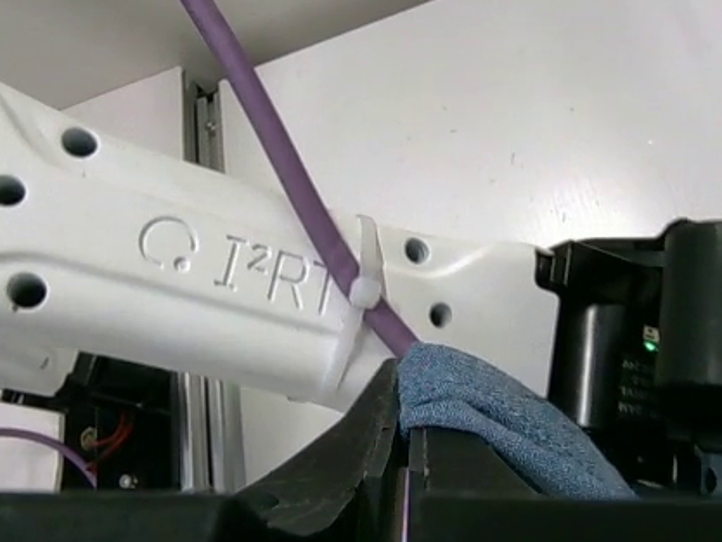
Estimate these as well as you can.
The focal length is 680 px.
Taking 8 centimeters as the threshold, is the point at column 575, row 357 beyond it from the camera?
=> Yes.
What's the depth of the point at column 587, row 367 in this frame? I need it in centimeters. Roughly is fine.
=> 19
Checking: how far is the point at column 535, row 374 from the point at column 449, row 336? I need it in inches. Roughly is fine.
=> 1
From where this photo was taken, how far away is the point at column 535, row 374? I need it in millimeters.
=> 186
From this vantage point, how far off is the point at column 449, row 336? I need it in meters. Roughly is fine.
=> 0.18
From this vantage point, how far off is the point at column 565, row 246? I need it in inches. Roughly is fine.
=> 8
